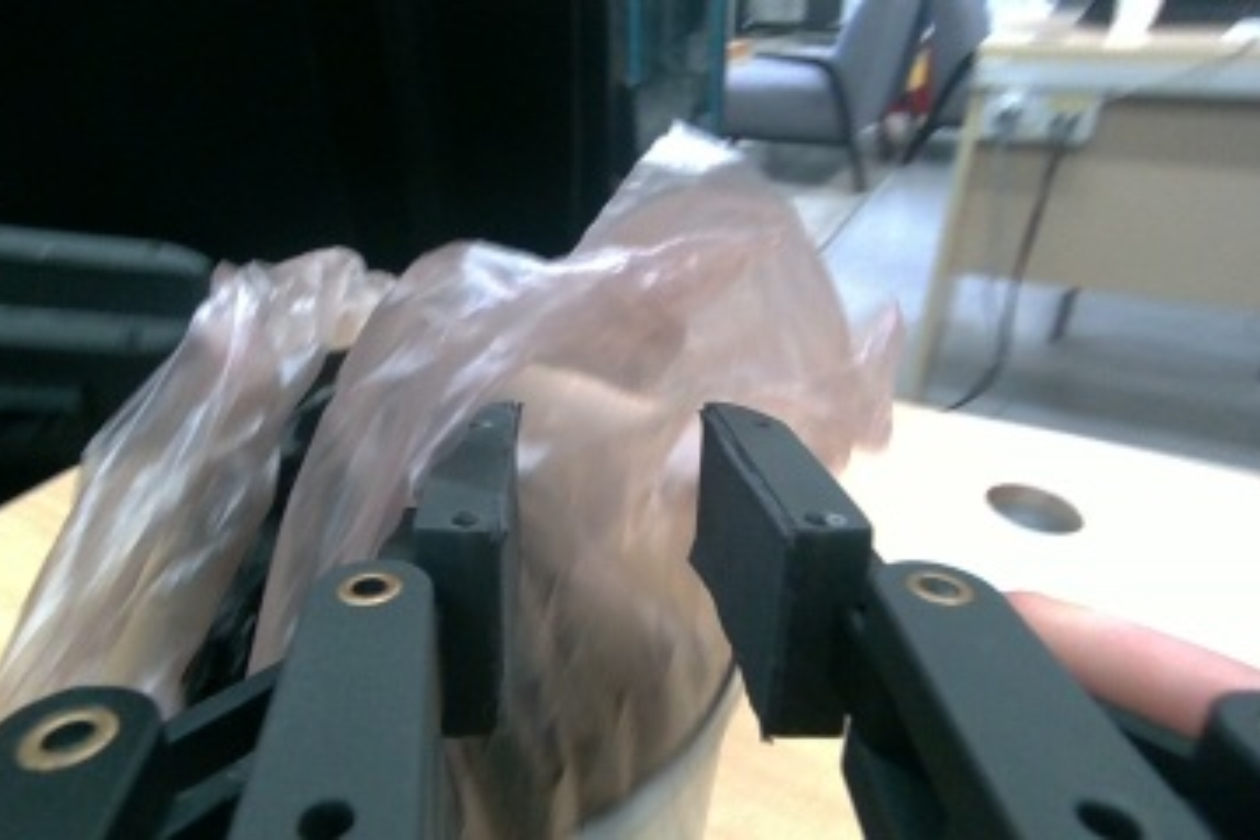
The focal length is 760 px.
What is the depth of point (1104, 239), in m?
1.342
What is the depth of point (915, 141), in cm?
332.1
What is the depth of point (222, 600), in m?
0.129
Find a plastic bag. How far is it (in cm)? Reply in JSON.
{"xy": [176, 491], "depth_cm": 12.0}
